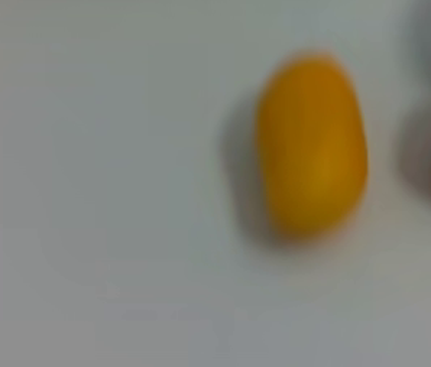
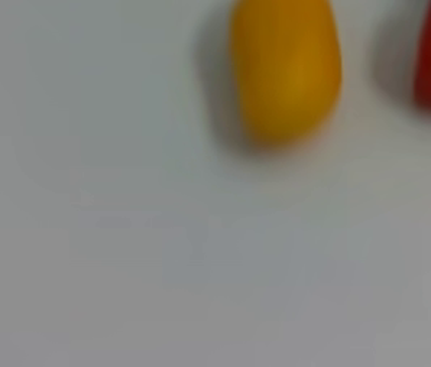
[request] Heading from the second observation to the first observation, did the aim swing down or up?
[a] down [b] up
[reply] [b] up
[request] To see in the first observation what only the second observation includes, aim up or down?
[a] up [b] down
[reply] [b] down
